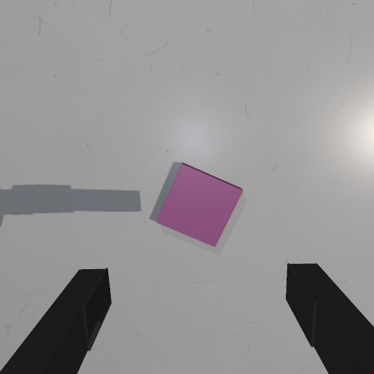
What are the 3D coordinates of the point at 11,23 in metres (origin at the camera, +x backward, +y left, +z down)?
(-0.212, 0.131, -0.122)

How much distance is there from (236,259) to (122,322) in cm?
12.4

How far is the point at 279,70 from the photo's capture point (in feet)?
0.705

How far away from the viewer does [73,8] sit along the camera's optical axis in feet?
0.686

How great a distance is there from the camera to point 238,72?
216mm

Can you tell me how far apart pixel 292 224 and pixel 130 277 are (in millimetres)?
151

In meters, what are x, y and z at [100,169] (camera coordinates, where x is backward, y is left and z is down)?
(-0.235, 0.072, -0.015)

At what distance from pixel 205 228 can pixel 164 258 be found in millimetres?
50

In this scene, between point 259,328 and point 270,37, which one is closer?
point 270,37

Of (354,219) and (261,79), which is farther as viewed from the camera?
(354,219)

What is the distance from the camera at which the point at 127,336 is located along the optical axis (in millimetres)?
271

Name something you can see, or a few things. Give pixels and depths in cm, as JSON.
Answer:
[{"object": "tile", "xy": [199, 205], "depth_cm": 23.0}]

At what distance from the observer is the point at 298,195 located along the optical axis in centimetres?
23.6

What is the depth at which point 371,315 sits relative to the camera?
10.22 inches

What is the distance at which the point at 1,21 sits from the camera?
212 mm

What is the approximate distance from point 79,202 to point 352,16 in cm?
25.5

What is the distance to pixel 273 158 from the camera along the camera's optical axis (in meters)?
0.230

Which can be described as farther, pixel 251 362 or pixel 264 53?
pixel 251 362
